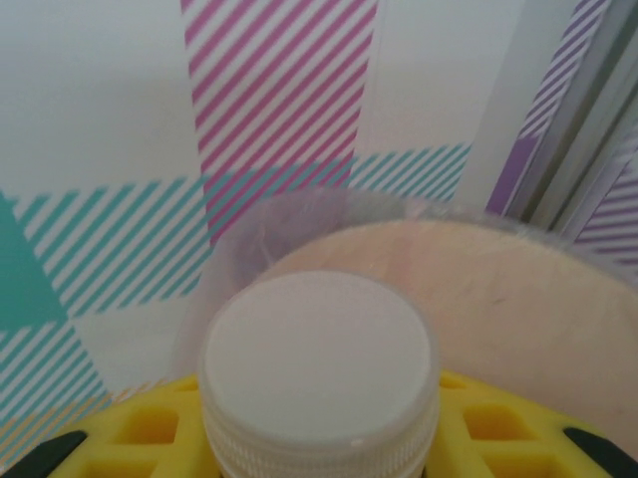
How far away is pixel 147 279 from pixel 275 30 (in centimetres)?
15.6

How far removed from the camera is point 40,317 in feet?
0.73

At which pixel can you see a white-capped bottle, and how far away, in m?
(317, 368), 0.060 m

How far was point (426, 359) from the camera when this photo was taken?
60 mm

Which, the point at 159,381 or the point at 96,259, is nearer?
the point at 96,259

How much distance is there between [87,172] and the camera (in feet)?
0.59

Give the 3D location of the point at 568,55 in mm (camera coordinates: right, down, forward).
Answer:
(157, -114, 239)

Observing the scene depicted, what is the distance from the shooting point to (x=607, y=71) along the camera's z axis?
0.768 feet

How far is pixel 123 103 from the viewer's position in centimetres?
16.8

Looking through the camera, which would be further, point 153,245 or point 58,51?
point 153,245

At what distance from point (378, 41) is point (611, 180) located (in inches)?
7.96

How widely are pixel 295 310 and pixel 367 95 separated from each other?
0.17 m

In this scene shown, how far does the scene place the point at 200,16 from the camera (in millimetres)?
158

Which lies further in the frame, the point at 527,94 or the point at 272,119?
the point at 527,94

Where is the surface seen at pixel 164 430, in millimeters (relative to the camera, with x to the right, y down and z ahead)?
(-26, 33, 68)

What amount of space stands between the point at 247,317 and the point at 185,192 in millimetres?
153

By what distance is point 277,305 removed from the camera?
7.1cm

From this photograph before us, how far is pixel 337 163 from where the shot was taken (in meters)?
0.23
